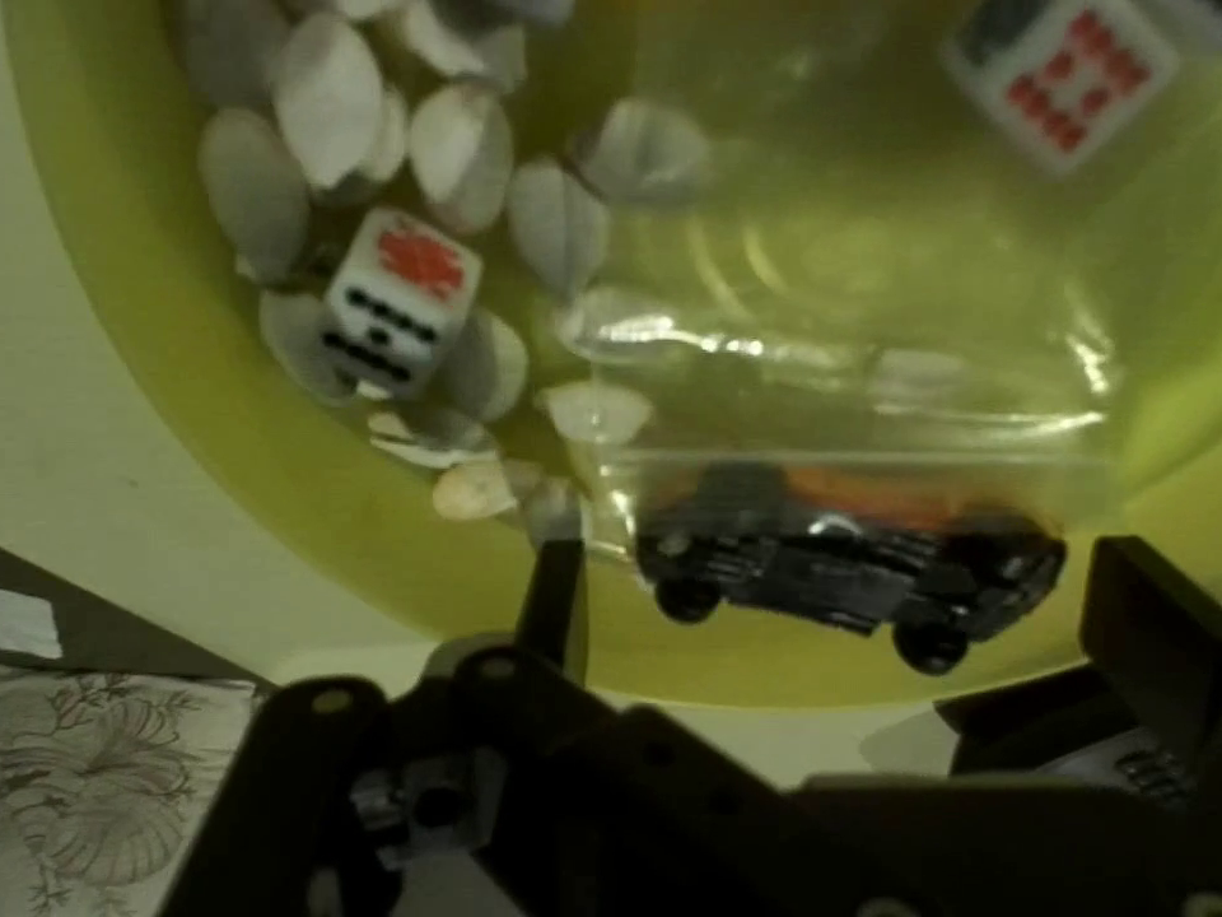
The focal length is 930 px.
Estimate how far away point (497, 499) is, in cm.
14.5
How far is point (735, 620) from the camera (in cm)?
16.8
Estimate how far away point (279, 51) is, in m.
0.10
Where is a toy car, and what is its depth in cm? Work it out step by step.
Pixel: (852, 552)
Edges: (638, 519), (1038, 604)
Apparent span = √((1038 - 638)² + (604 - 519)²) = 409 px
Physical span ≈ 6.7 cm
Distance = focal length · physical span / apparent span = 930 · 6.7 / 409 = 15.2 cm
